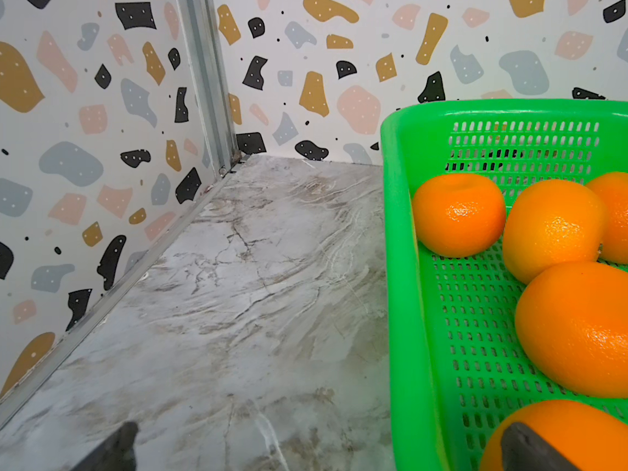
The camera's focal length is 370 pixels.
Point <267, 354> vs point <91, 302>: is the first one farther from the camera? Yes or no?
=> No
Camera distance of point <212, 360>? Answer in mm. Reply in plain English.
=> 257 millimeters.
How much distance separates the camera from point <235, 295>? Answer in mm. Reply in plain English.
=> It's roughly 306 millimeters from the lens.
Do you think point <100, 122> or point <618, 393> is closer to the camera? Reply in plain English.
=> That would be point <618, 393>.
